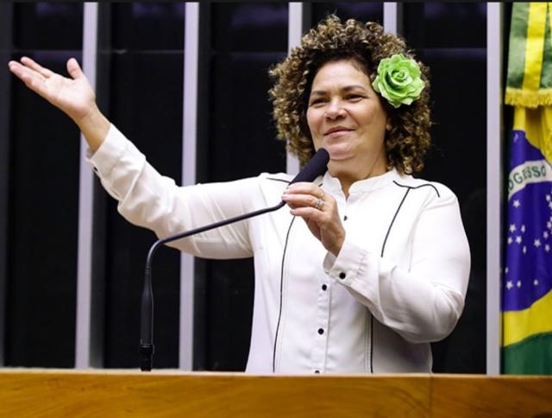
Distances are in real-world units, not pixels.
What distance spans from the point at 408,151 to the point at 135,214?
2.39ft

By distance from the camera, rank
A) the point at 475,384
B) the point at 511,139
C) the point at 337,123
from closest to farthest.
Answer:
1. the point at 475,384
2. the point at 337,123
3. the point at 511,139

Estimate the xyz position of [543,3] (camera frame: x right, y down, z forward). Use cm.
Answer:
(102, -78, 811)

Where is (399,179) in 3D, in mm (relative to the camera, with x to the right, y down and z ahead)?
(306, -73, 5266)

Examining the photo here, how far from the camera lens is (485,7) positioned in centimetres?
890

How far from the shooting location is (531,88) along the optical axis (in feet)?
26.4

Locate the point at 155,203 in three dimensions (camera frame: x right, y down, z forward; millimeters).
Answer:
(-293, -14, 5199)

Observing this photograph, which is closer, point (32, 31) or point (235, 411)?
point (235, 411)

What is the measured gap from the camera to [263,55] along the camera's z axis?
9.37 m

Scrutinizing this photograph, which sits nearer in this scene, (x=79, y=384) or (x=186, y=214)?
(x=79, y=384)

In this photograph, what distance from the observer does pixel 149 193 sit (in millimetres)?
5164

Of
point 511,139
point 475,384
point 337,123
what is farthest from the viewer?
point 511,139

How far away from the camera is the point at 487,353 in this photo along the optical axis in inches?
336

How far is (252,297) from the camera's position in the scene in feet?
30.3

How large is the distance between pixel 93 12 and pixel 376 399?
631 centimetres

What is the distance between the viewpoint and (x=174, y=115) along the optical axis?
370 inches

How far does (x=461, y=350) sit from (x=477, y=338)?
0.08 meters

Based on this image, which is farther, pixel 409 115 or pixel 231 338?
pixel 231 338

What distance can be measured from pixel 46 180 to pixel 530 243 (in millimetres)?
2432

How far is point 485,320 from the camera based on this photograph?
870cm

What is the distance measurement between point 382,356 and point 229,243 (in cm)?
78

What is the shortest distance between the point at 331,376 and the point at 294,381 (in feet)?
0.19

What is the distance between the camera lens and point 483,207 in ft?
28.6
